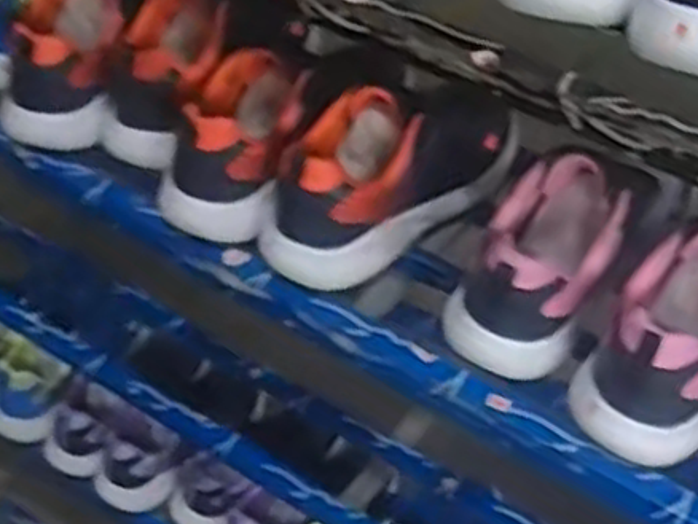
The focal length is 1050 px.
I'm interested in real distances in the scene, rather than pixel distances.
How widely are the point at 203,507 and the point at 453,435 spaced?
11.16 inches

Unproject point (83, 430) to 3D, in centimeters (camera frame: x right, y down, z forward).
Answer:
(-28.4, 18.1, 112.8)

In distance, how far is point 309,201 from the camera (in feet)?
2.264

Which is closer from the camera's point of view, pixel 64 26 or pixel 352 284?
pixel 352 284

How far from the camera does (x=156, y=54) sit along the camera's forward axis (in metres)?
0.769

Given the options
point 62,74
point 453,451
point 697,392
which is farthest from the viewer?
point 453,451

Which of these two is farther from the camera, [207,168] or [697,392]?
[207,168]

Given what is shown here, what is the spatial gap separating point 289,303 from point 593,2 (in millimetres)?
311

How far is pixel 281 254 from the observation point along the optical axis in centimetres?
72.9

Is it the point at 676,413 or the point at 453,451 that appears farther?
the point at 453,451

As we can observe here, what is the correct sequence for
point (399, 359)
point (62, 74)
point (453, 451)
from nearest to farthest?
point (399, 359) → point (62, 74) → point (453, 451)

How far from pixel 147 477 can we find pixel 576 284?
24.50 inches

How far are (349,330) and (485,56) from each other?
0.847 feet

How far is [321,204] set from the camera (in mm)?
693

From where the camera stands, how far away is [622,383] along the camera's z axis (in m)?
0.619

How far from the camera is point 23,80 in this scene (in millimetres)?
795

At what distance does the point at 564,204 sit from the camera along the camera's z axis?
70.0 cm

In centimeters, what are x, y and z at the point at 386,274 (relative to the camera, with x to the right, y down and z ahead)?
(2.7, 0.9, 74.8)

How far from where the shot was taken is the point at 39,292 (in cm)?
129.7

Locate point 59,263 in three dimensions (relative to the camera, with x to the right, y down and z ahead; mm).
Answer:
(-347, 2, 1266)

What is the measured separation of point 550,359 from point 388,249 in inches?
5.42

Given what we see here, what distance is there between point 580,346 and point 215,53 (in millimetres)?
349

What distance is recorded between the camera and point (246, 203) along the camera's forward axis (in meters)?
0.736
